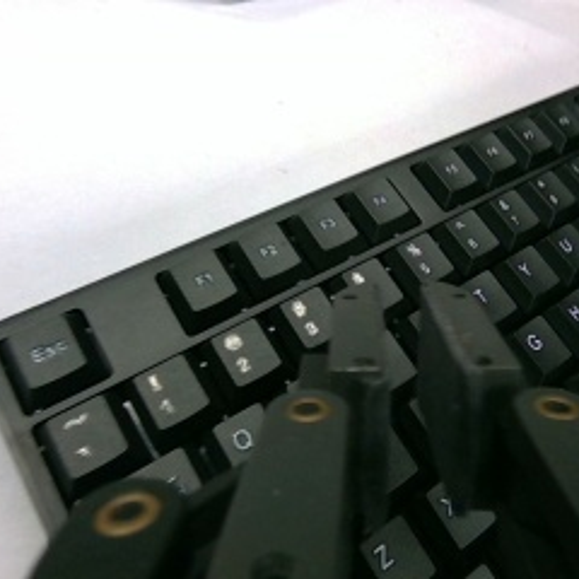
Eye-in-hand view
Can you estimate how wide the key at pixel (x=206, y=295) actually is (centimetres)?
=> 1.6 cm
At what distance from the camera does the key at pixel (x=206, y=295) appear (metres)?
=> 0.130 m
